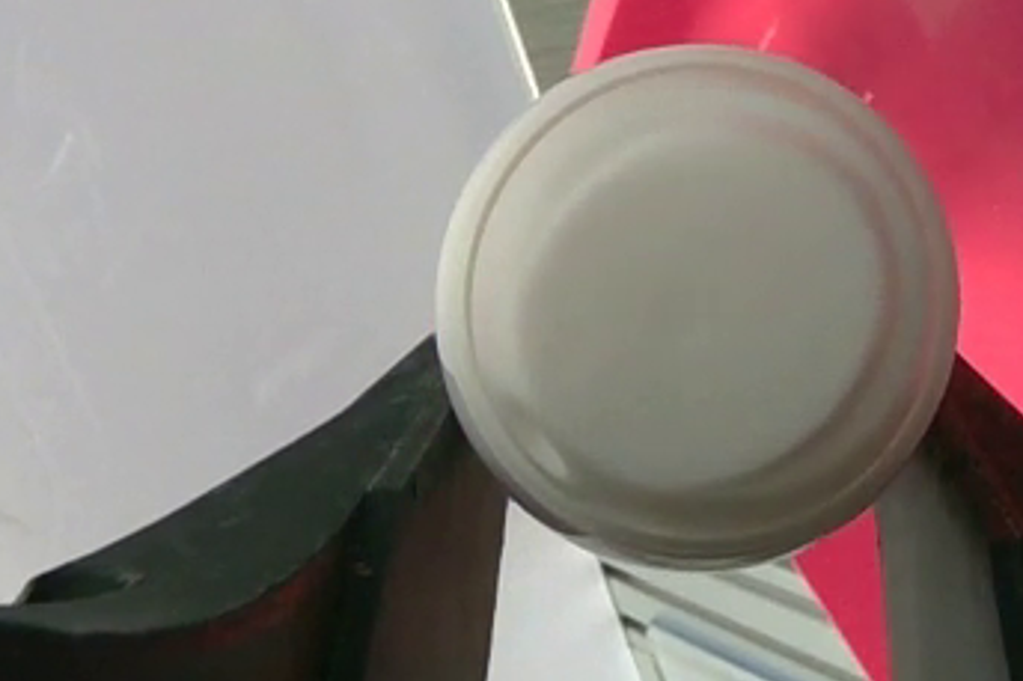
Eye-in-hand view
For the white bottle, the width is 4.2 cm.
